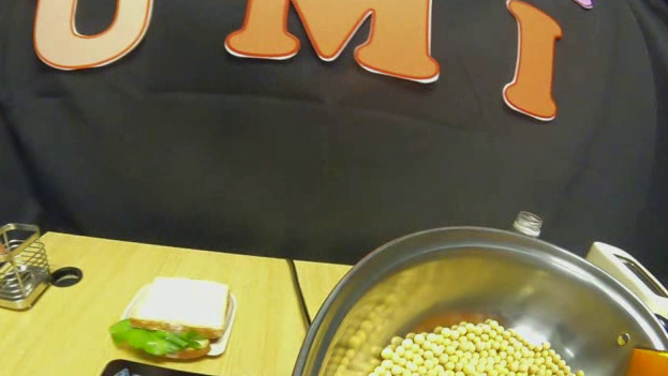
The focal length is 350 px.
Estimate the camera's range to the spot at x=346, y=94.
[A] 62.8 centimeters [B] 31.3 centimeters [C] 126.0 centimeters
[A]
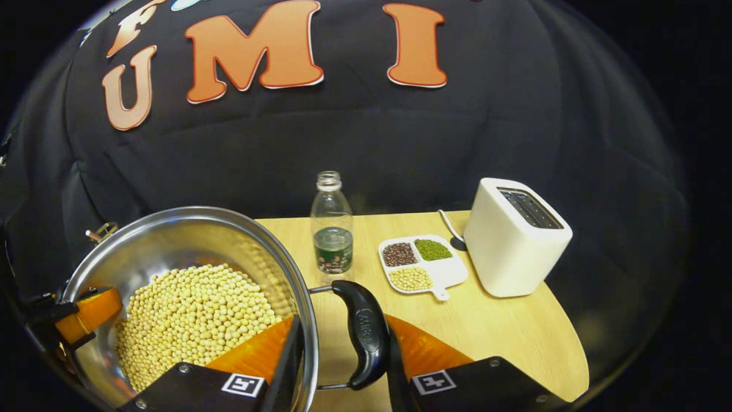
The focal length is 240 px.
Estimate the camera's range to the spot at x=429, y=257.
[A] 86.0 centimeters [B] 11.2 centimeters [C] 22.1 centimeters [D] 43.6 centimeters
[D]
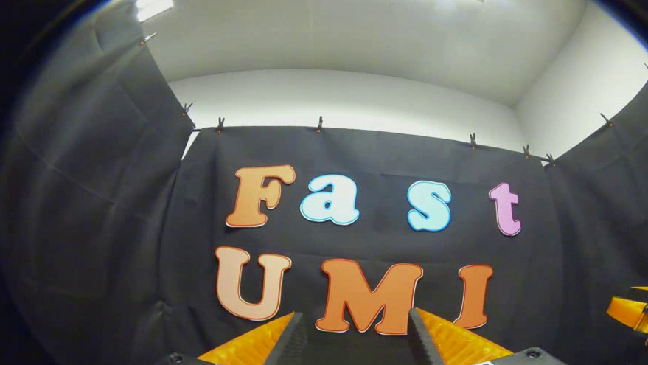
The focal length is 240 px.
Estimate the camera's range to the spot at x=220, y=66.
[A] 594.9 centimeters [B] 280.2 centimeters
[B]
